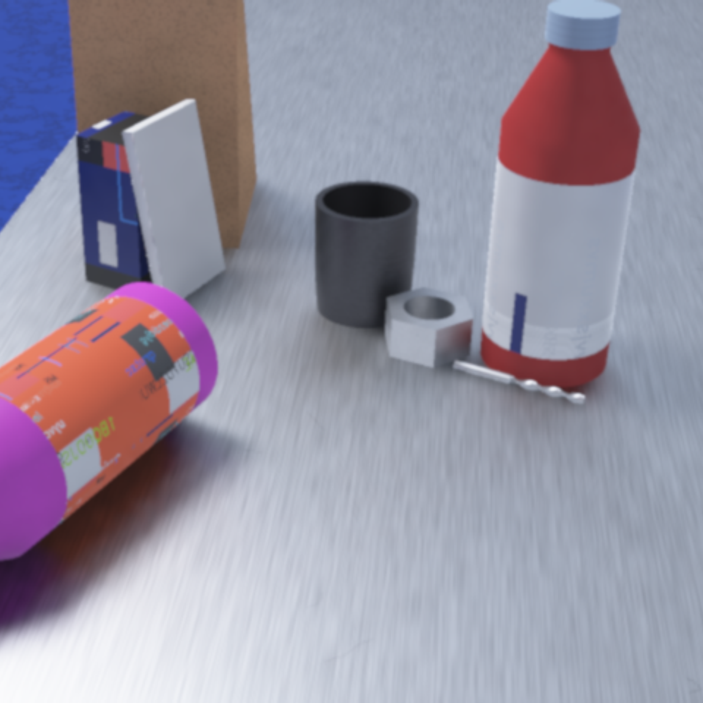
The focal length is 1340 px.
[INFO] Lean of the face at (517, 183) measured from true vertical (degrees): 0°
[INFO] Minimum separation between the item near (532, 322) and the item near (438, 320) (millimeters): 5 mm
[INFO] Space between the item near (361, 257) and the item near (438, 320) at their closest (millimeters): 5 mm
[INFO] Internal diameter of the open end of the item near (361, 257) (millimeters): 44 mm
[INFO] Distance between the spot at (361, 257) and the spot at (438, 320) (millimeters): 49 mm
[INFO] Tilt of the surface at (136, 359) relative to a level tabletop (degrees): 43°
